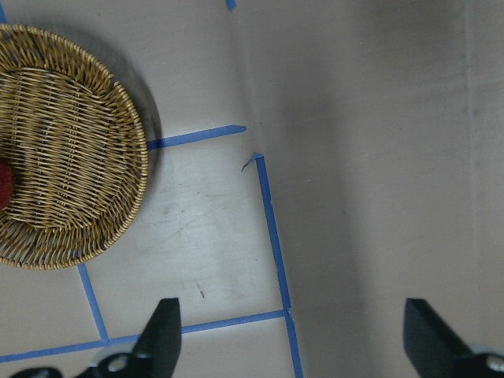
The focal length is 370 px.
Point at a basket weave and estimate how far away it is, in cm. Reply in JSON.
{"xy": [72, 137], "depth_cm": 39.8}
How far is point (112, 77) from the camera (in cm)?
35.0
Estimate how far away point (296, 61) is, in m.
0.382
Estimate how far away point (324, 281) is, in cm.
45.3
